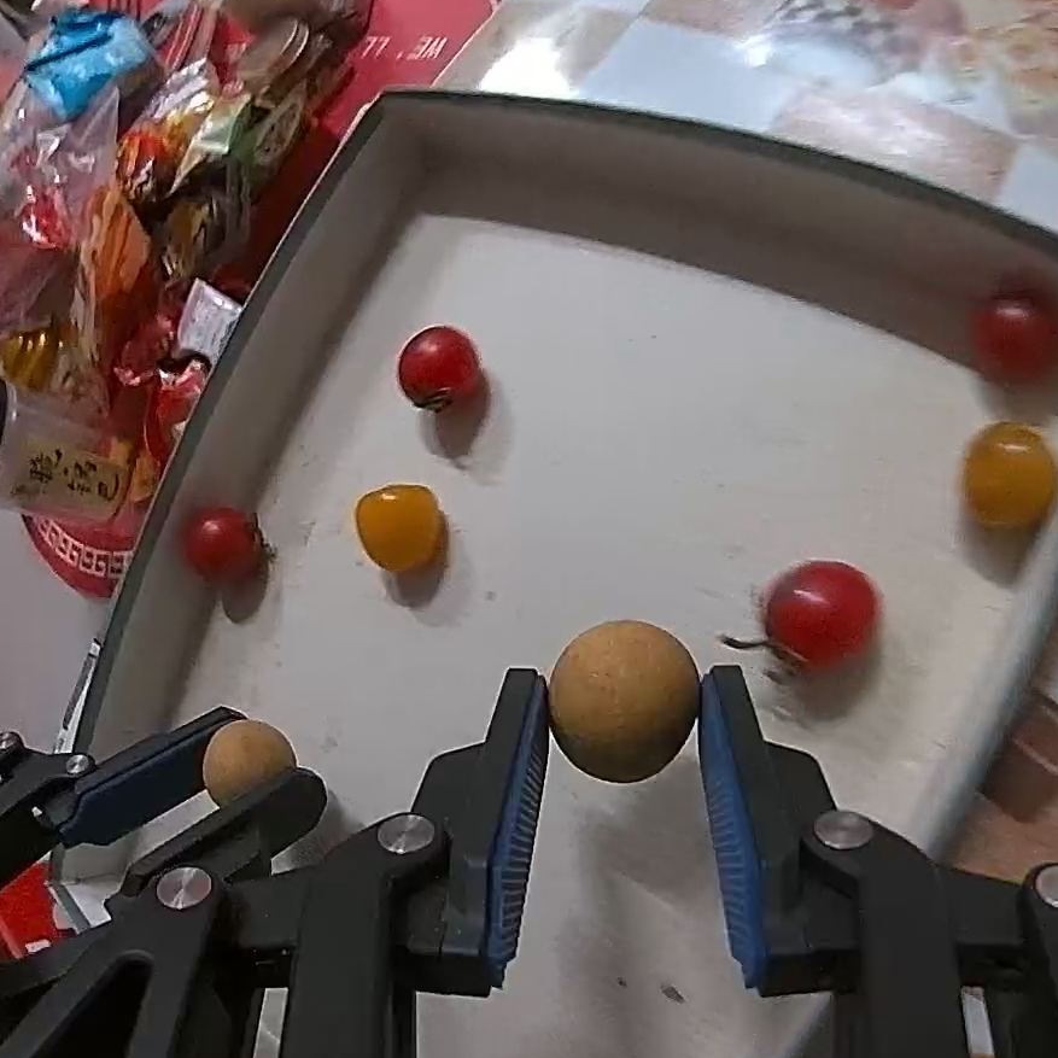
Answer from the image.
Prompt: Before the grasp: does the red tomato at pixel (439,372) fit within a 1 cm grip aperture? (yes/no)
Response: no

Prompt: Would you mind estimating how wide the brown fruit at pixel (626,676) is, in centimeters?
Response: Just about 2.3 cm.

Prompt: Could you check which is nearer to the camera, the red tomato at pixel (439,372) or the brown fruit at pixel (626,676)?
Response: The brown fruit.

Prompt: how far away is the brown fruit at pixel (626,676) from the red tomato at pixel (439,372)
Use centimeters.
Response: Looks like 9.9 cm.

